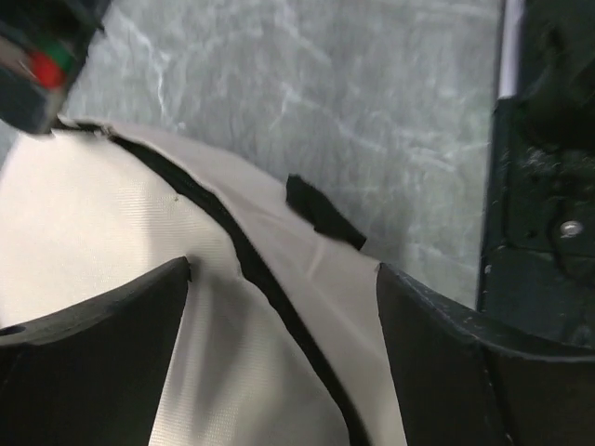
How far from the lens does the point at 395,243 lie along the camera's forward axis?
0.919ft

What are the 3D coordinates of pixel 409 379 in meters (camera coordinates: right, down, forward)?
(0.033, 0.045, 0.105)

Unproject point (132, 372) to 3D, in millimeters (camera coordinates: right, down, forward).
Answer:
(-45, 40, 99)

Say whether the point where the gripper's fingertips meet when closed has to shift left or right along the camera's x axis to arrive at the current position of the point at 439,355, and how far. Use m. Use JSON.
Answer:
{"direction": "right", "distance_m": 0.039}

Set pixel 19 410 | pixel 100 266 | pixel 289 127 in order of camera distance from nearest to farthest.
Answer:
pixel 19 410 → pixel 100 266 → pixel 289 127

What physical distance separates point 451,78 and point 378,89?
59 mm

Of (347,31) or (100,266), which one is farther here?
(347,31)

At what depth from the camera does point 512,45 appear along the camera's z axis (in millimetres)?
291

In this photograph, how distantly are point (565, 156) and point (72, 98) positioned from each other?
1.602ft

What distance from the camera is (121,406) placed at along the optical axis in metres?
0.093

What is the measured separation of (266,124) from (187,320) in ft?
0.736

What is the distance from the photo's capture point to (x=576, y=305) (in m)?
0.237

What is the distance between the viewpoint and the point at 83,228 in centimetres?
17.6

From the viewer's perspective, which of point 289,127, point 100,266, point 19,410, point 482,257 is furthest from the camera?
point 289,127

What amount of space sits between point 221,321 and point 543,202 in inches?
9.23

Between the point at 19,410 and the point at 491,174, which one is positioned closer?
the point at 19,410

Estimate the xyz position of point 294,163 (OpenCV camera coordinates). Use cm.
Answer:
(-0.2, -5.4, 31.9)

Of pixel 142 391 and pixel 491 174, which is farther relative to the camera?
pixel 491 174

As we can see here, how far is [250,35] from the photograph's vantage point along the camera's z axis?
367 mm

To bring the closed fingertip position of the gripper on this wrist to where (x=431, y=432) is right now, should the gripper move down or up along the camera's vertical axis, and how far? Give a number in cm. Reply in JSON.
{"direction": "down", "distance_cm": 3.3}

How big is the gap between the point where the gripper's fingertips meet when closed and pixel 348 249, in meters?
0.140

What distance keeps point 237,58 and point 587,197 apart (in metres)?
0.321

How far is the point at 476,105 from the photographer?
0.947 ft

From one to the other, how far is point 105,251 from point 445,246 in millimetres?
224

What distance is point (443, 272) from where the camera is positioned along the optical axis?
0.266 meters

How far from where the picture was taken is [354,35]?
33.4 cm

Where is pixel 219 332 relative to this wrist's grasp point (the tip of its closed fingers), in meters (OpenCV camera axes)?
(-0.027, 0.029, 0.008)
